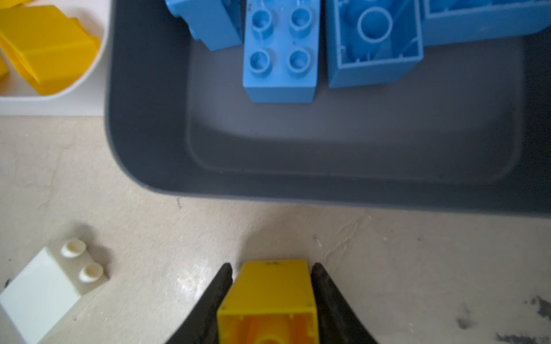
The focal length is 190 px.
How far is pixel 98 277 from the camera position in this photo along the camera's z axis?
4.11 inches

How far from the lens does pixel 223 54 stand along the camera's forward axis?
10.6cm

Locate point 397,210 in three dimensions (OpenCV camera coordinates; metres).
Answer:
(0.064, 0.019, 0.099)

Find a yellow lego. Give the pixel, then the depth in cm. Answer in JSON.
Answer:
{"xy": [273, 286], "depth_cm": 7.4}

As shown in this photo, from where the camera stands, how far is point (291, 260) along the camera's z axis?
10.1 centimetres

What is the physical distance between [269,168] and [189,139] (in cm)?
4.7

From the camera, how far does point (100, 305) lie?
4.39 inches

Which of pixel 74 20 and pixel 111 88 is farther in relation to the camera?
pixel 74 20

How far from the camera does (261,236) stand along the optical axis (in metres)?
0.104

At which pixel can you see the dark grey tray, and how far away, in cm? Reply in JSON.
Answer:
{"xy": [328, 178], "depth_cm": 9.8}

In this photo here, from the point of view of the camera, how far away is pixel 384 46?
8.5 cm

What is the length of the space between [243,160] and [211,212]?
0.033 meters

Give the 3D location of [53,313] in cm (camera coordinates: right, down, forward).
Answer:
(-11.0, 6.8, 9.7)

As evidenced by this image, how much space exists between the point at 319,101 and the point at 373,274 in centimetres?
8.7

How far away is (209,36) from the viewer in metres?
0.096

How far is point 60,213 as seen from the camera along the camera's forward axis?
4.56 inches

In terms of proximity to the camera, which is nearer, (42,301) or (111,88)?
(111,88)

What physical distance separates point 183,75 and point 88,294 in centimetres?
12.0
